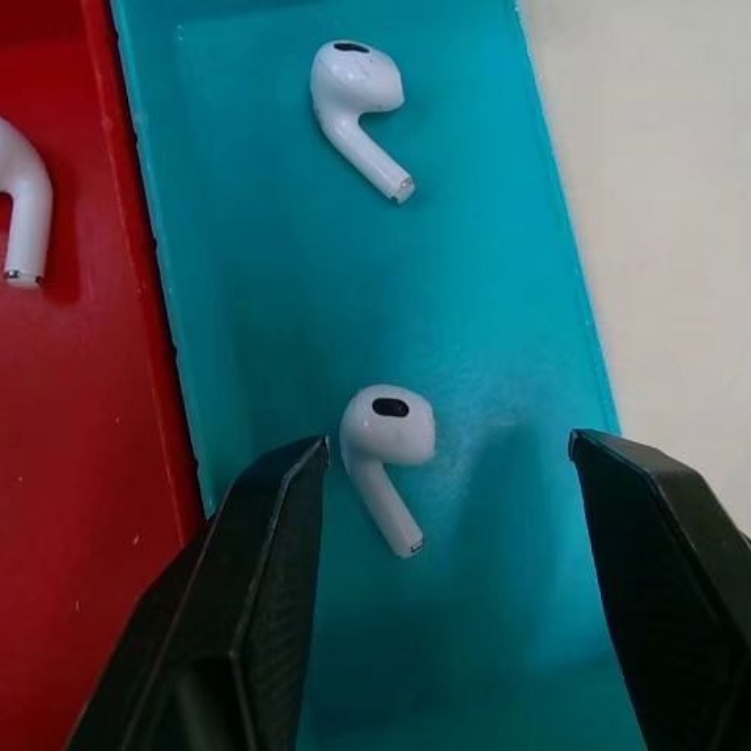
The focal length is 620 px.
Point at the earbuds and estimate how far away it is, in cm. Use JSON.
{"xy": [385, 448], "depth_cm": 11.1}
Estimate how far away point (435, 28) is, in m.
0.14
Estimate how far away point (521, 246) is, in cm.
13.7
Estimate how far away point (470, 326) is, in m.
0.13
